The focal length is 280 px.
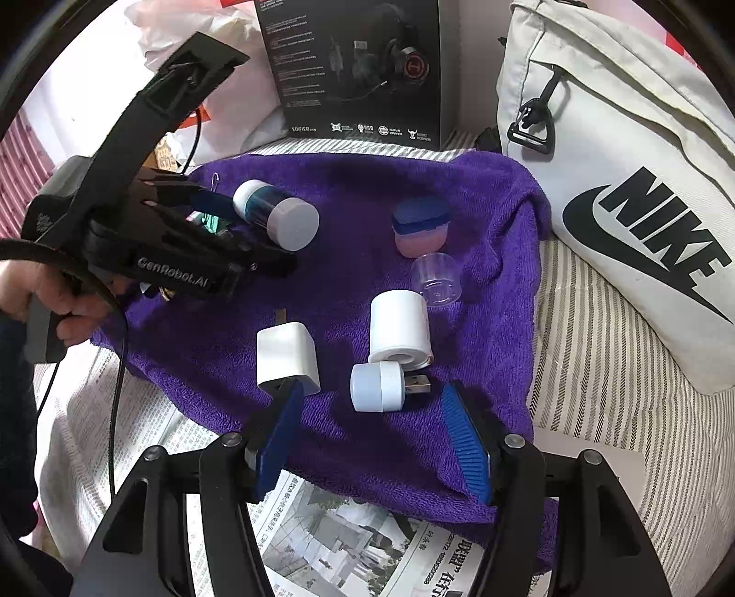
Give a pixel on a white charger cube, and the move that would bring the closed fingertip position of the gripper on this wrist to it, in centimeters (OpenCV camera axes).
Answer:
(287, 361), offset (-4.0, -1.5, -0.8)

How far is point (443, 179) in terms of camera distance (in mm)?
186

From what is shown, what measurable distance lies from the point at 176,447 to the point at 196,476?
4.12 inches

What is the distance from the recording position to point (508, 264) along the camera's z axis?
5.85 inches

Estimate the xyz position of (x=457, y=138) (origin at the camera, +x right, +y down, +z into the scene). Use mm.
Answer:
(101, -210, 285)

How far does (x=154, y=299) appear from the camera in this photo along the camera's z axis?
0.190 metres

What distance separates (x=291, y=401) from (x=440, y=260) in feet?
0.327

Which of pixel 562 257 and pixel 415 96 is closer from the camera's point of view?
pixel 562 257

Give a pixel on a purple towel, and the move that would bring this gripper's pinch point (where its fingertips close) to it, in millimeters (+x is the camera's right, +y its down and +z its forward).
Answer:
(349, 184), offset (-21, -141, 85)

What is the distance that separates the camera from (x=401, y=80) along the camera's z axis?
21.0 centimetres

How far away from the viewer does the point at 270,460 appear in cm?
7.0

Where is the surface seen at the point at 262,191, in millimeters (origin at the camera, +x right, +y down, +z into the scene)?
(-80, -87, 180)

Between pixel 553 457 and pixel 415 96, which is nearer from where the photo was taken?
pixel 553 457

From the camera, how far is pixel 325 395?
13.7 centimetres

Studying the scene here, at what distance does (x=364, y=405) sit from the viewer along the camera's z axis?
0.385 feet

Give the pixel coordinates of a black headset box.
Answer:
[358, 69]

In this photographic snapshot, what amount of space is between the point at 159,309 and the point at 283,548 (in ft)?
0.642

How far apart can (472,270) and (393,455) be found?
11.4 centimetres

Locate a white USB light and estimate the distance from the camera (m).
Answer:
(383, 386), 0.115 m

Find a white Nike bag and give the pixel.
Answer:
(620, 184)

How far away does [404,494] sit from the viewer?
0.269 feet

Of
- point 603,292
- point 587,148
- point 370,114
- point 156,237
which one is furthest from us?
point 370,114

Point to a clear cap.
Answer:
(436, 278)
